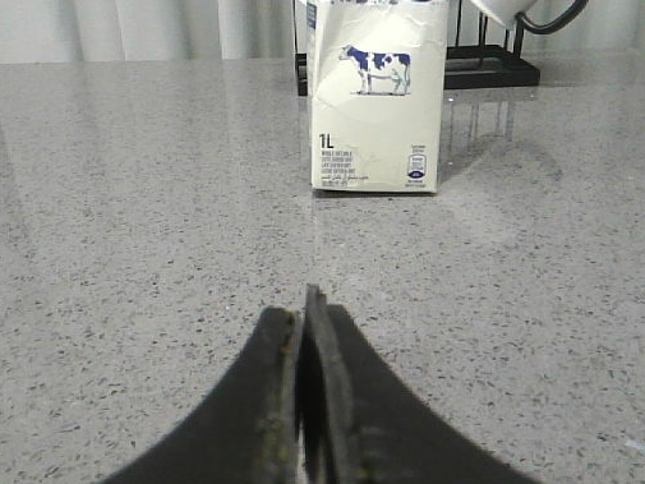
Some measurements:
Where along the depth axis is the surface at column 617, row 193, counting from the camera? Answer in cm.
37.0 centimetres

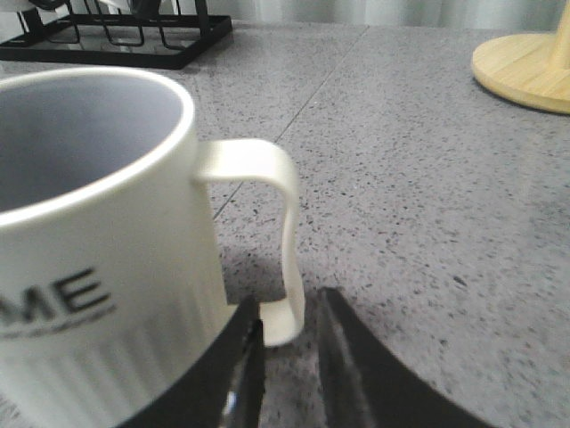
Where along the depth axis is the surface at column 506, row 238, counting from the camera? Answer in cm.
20.5 centimetres

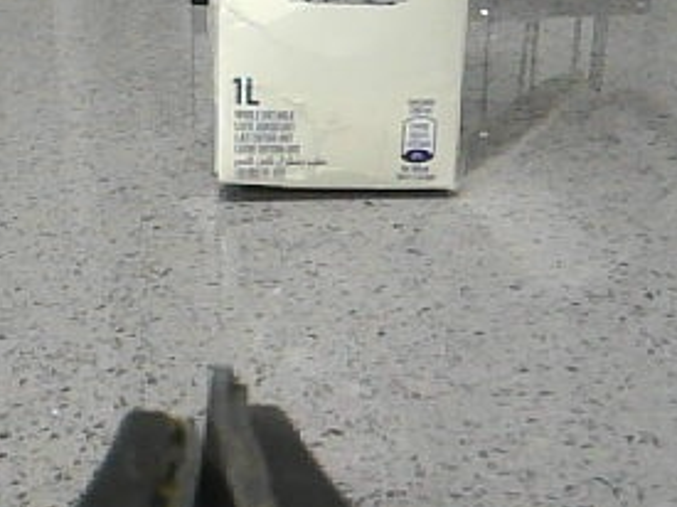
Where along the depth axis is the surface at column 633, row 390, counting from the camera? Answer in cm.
28.4 centimetres

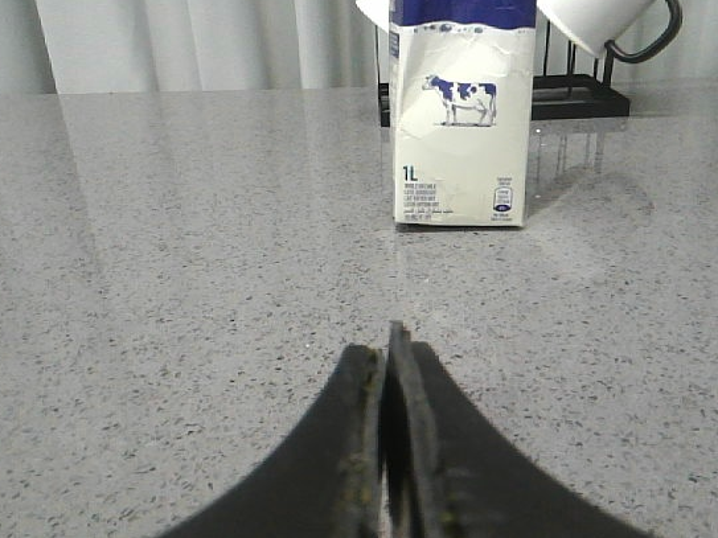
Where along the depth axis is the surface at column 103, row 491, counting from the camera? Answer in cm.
21.2 centimetres

